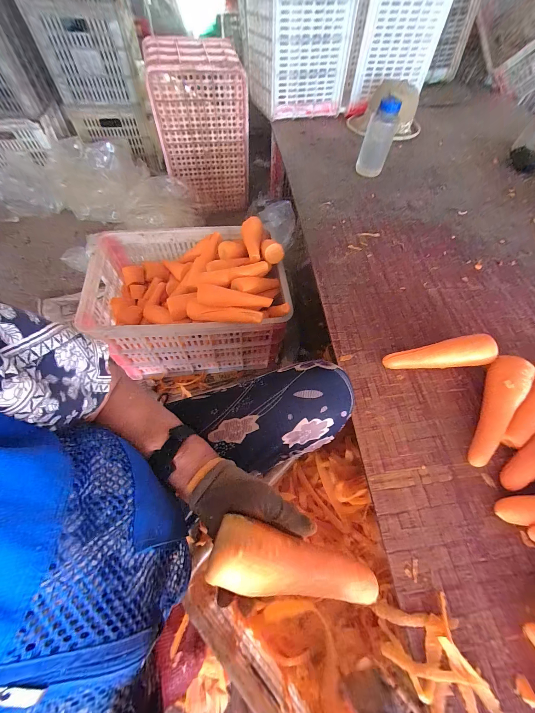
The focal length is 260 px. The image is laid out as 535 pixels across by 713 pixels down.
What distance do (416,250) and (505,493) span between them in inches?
20.80

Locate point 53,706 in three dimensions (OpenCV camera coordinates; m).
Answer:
(-0.150, 0.246, 0.182)

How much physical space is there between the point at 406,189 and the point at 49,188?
1381 mm

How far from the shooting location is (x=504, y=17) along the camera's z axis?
1.24 meters

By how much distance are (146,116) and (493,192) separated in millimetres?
1386

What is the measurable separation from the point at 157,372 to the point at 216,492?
1.932 ft

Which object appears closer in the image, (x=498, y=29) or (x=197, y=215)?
(x=197, y=215)

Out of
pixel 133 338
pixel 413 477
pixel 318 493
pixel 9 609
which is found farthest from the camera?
pixel 133 338

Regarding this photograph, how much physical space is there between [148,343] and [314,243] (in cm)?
48.7

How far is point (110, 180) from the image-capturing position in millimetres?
1070

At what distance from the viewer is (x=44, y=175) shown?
1073 mm

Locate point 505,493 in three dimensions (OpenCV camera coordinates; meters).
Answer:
(0.350, 0.201, 0.381)

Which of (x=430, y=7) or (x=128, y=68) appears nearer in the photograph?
(x=430, y=7)

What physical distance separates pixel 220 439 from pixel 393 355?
32.7 centimetres

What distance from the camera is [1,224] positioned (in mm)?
1123

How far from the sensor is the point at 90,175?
1.05m

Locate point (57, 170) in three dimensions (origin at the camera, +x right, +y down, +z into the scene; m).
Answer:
(-0.868, -0.770, 1.073)

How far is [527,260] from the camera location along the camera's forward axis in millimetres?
648

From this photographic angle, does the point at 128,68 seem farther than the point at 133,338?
Yes

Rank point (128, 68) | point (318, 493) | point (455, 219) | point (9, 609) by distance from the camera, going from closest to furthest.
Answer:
point (9, 609) < point (318, 493) < point (455, 219) < point (128, 68)

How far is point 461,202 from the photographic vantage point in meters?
0.76

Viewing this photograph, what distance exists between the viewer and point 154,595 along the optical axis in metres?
0.25

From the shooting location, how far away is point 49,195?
110.2 cm
